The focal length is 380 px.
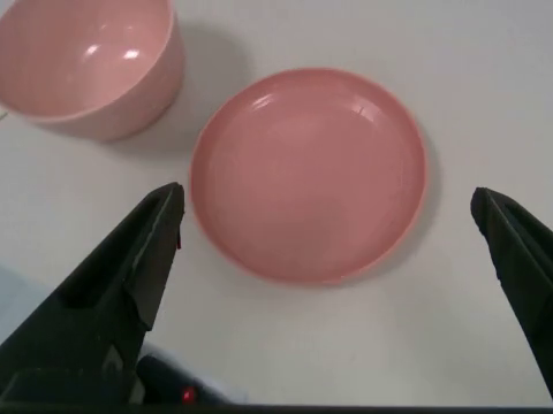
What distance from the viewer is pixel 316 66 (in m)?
0.354

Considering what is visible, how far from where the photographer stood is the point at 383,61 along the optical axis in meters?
0.347

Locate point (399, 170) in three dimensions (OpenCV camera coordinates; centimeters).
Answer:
(9.7, -2.9, 28.9)

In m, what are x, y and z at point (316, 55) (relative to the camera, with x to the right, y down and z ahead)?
(0.039, -0.147, 0.358)

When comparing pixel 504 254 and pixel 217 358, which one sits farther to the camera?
pixel 217 358

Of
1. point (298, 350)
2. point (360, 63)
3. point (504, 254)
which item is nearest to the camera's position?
point (504, 254)

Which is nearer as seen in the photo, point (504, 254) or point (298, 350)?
point (504, 254)

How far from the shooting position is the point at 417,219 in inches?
11.32

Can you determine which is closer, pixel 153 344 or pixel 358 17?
pixel 153 344

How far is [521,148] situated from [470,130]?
43 millimetres

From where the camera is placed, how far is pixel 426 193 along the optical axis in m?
0.293

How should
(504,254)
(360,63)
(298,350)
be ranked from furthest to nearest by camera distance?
(360,63)
(298,350)
(504,254)

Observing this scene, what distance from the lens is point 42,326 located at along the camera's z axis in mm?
72

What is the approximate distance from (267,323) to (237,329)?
22mm

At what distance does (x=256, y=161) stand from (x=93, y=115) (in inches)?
4.91

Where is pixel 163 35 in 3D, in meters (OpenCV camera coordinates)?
(-0.097, -0.149, 0.328)

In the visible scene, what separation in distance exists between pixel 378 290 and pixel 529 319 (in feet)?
0.613

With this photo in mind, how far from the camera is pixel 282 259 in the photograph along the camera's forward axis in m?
0.288

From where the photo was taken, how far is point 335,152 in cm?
31.6

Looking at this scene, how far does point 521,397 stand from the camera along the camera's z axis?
23.5 cm

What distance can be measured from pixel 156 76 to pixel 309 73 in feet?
0.414

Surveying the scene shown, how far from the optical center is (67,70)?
0.345 m

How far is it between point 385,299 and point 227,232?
130 millimetres
